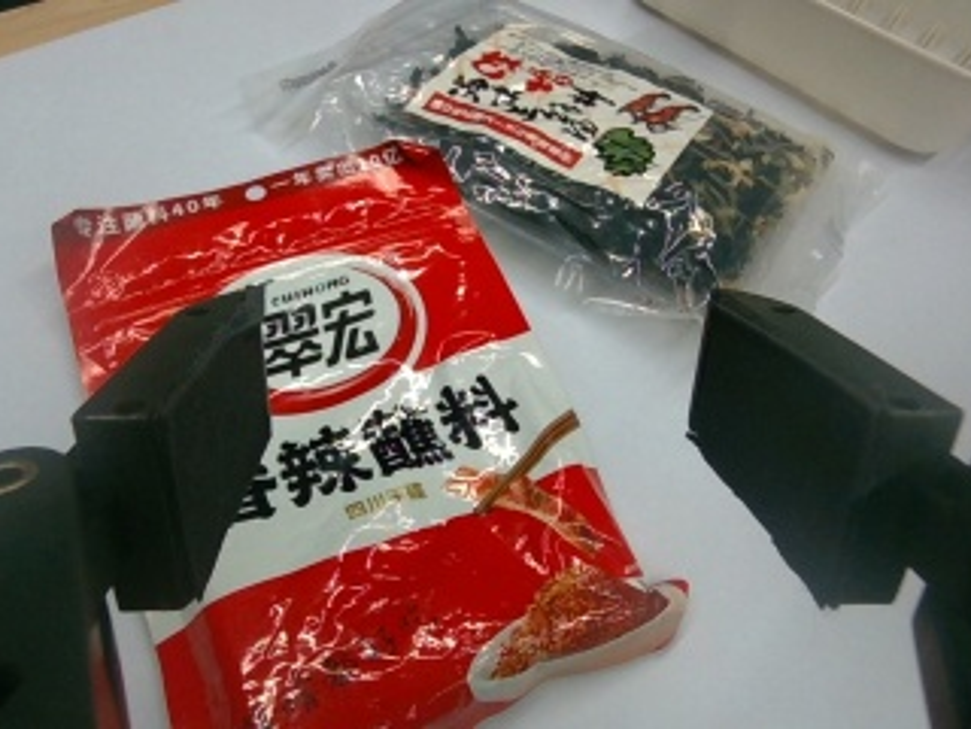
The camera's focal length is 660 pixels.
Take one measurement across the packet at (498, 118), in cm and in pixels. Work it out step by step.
True size ~ 22.8 cm
Endpoints: (348, 43), (771, 255)
Size in pixels = sqrt((771 - 348)**2 + (255 - 43)**2) = 473 px
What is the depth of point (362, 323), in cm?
24.5
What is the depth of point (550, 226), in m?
0.267
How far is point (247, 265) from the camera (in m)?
0.248
